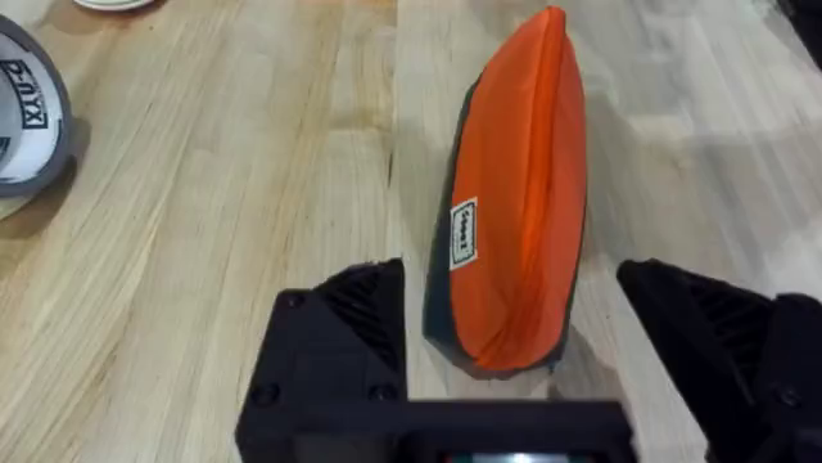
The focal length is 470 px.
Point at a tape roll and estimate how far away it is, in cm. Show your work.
Location: (26, 116)
Opposite edges: (37, 43), (37, 193)
Apparent size = 193 - 43 = 150 px
Physical size: about 8.3 cm
Distance = focal length * physical size / apparent size = 470 * 8.3 / 150 = 26.0 cm
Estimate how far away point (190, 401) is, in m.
0.234
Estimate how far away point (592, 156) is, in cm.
34.2
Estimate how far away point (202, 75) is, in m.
0.348
